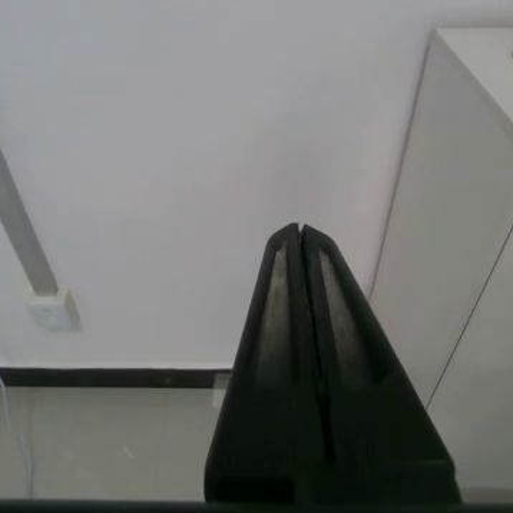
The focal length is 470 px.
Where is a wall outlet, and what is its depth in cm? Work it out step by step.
Location: (52, 310)
Endpoints: (33, 317), (75, 307)
Size in pixels = sqrt((75 - 33)**2 + (317 - 307)**2) = 43 px
True size ~ 7.3 cm
Depth = focal length * true size / size in pixels = 470 * 7.3 / 43 = 79.8 cm
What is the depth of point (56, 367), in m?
0.925
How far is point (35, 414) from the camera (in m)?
0.926
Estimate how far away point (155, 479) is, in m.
0.849
